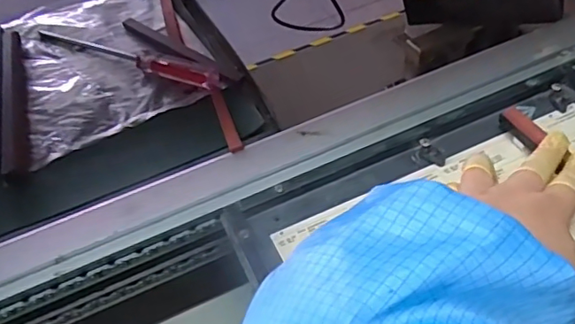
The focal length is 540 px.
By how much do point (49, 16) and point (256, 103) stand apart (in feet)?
0.93

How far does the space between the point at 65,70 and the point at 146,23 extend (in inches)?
3.79

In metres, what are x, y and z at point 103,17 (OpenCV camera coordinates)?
(-0.193, -0.152, 0.566)

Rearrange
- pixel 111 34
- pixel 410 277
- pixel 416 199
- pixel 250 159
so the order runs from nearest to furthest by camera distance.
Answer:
pixel 410 277 < pixel 416 199 < pixel 250 159 < pixel 111 34

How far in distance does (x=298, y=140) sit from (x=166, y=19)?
0.759ft

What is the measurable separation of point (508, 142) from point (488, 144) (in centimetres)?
1.4

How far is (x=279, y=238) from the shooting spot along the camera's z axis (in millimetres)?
363

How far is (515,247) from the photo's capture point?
20.0 cm

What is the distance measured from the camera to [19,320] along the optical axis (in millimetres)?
358

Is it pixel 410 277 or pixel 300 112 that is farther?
pixel 300 112

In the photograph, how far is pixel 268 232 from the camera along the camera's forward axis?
0.37 meters

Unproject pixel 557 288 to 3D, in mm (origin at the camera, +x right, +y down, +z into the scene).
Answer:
(104, 48, 207)

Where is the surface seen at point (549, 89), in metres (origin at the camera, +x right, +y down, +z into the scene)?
(0.206, -0.057, 0.423)

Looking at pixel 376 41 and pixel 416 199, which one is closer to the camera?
pixel 416 199

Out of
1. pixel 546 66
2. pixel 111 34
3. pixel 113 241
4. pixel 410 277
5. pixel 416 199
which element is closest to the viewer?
pixel 410 277

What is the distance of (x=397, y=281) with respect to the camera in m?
0.19

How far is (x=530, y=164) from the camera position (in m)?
0.33

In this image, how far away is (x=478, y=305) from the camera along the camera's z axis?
8.34 inches

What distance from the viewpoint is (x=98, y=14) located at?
571 mm

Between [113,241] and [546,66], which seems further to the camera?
[546,66]

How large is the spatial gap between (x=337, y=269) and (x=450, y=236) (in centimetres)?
4.4

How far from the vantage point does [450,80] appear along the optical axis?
449mm

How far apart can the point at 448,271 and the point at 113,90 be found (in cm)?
36.8
